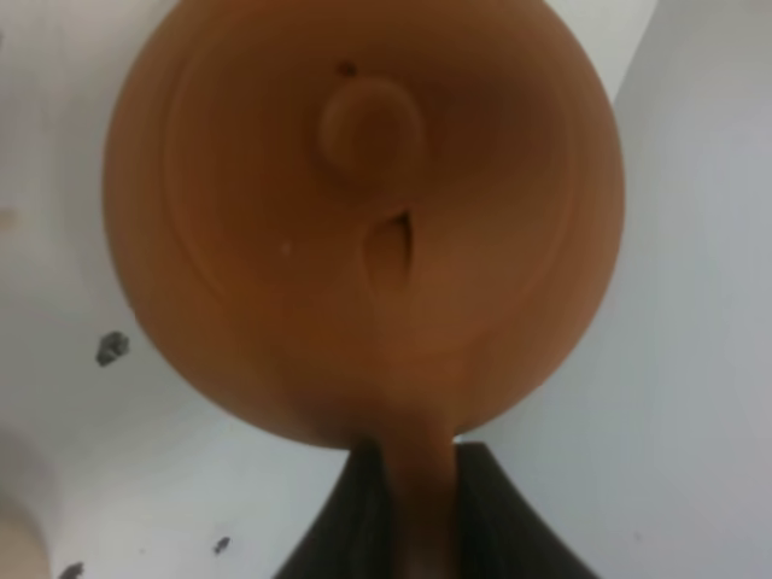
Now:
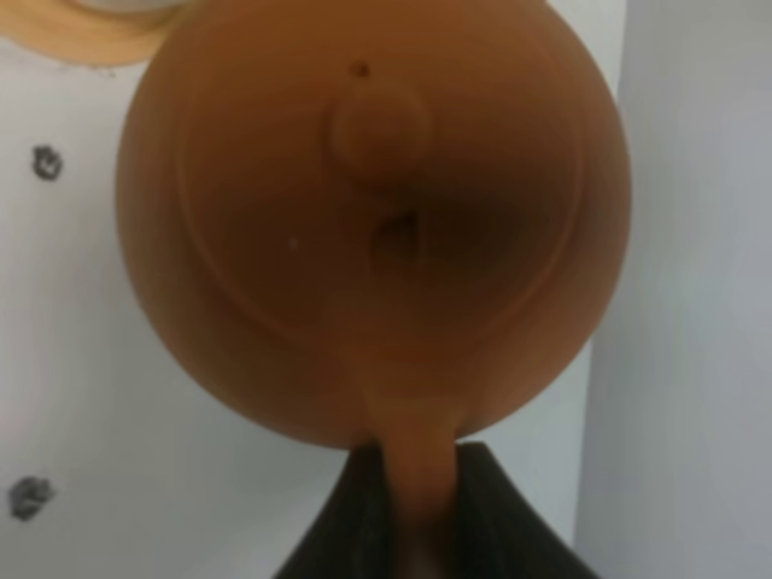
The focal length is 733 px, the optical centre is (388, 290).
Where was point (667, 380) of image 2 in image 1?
[531, 410]
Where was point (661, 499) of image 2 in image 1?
hidden
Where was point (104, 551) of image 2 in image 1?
[136, 409]
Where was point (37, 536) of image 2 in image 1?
[102, 380]
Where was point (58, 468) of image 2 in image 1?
[135, 332]
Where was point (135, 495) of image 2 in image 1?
[172, 372]
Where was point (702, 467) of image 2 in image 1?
[536, 487]
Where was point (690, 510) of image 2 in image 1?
hidden
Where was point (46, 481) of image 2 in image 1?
[124, 339]
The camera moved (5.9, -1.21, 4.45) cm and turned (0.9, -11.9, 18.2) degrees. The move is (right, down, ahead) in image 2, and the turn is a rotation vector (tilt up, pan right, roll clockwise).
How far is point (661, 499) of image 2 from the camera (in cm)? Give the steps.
Match in image 1: hidden, so can't triangulate
Depth by eye ≈ 42.8 cm
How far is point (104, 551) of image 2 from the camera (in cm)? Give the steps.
Match in image 1: (136, 409)
Lens distortion: small
With the camera's turn undone = (136, 409) rotated by (-0.9, 11.9, -18.2) degrees = (343, 462)
Shift in x = 343 - 104 = 239 px
Pixels from centre = 343 - 388 = -45 px
Depth = (focal length * move right - pixels from centre * move ahead) / shift = (733 * 5.9 - (-45) * 4.45) / 239 = (4324.7 - (-200.25)) / 239 = 4524.95 / 239 = 18.9 cm
